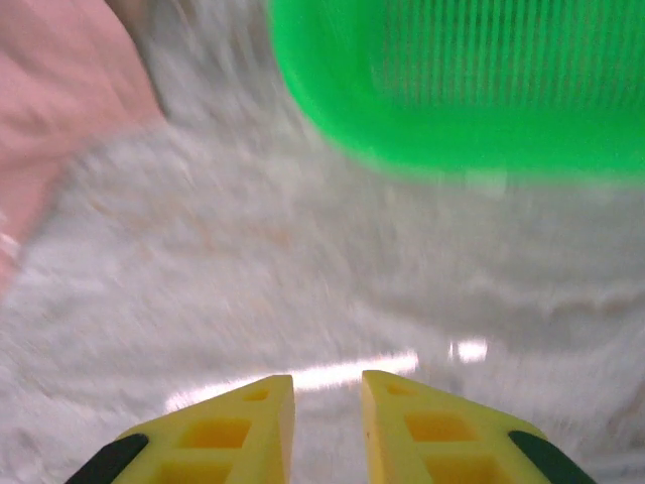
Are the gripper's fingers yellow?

Yes, they are yellow.

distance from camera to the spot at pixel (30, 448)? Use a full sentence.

From the viewpoint of this photo, the spot at pixel (30, 448) is 29.6cm away.

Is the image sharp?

No, the scene looks rather soft and blurry.

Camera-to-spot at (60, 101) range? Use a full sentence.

The camera depth at the spot at (60, 101) is 25.7cm.

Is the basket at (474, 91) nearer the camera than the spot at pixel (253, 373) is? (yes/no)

yes

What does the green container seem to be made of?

Plastic

